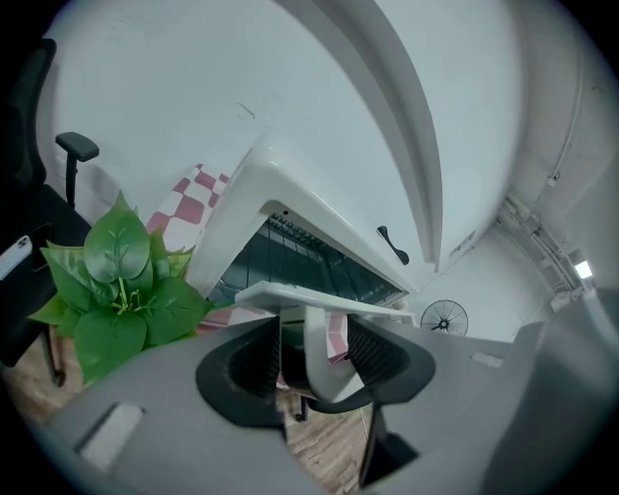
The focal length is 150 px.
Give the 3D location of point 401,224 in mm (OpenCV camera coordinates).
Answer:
(681, -173, 996)

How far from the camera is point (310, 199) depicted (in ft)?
0.246

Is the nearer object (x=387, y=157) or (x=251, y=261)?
(x=251, y=261)

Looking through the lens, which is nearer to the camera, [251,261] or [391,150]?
[251,261]

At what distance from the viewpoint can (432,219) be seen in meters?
1.000

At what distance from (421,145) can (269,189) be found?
0.840 metres

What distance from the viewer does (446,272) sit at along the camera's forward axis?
6.788 ft

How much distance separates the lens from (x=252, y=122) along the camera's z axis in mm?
393

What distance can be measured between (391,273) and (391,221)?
36.42 inches

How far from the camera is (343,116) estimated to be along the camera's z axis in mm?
434

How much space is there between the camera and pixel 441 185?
613 mm

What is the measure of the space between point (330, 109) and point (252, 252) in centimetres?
54.0

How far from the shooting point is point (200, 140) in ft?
1.242

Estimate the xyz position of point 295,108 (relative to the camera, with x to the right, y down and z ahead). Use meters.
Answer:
(-0.051, -0.459, 0.387)

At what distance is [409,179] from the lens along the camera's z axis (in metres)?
0.715

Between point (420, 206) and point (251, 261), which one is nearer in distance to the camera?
point (251, 261)

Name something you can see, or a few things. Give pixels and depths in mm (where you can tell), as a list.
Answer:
- long white door handle (332, 305)
- pink-and-white checked cloth (198, 188): 395 mm

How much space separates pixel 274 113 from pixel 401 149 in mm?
587
